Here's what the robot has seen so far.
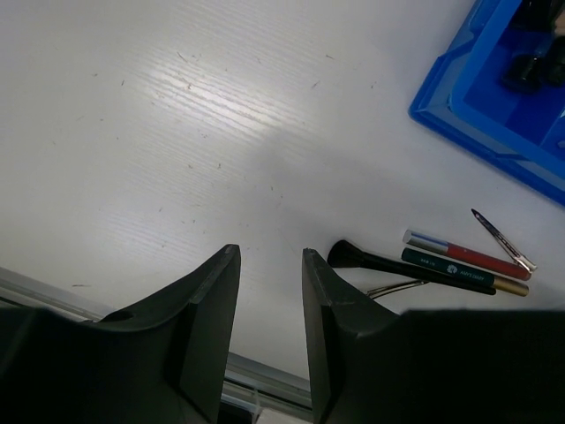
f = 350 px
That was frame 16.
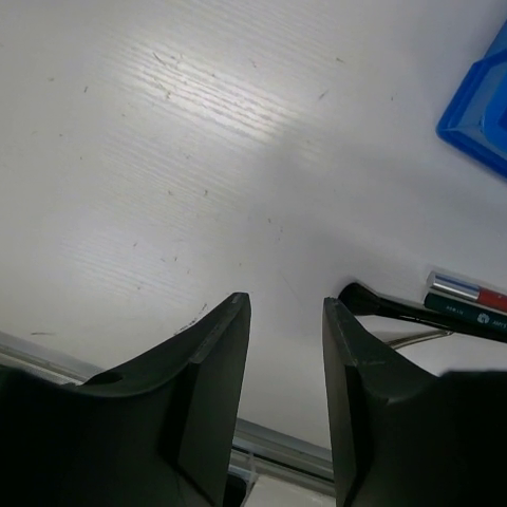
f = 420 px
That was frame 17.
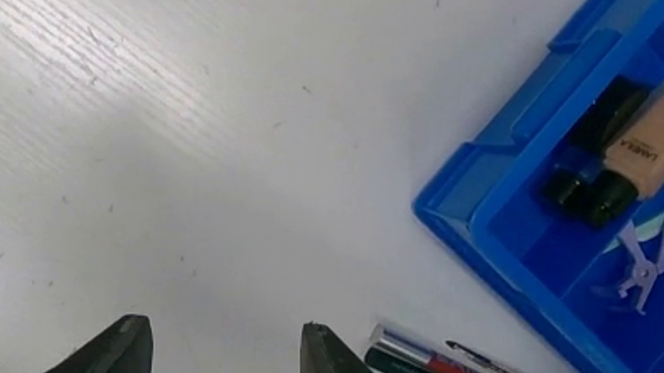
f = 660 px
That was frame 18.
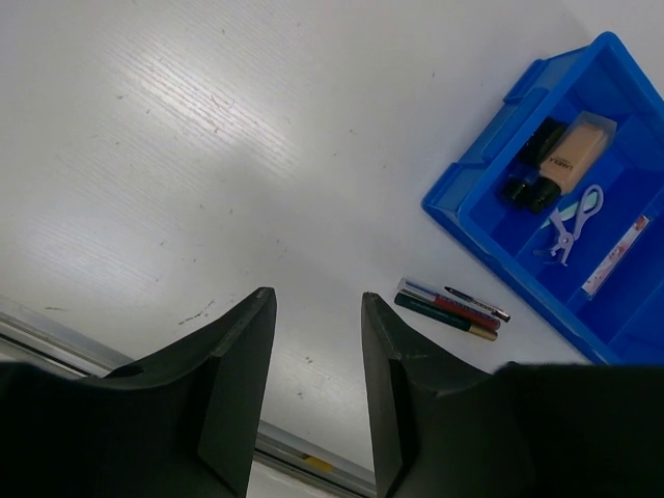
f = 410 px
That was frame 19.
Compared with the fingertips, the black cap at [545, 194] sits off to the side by 20 centimeters to the right.
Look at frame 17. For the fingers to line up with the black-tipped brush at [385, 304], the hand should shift 7 centimeters to the right.
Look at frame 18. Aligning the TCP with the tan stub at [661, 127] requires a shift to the right.
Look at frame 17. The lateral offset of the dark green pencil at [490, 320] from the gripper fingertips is 16 centimeters to the right.
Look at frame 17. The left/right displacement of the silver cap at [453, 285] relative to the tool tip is 13 centimeters to the right.
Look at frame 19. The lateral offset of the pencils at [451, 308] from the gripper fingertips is 13 centimeters to the right.
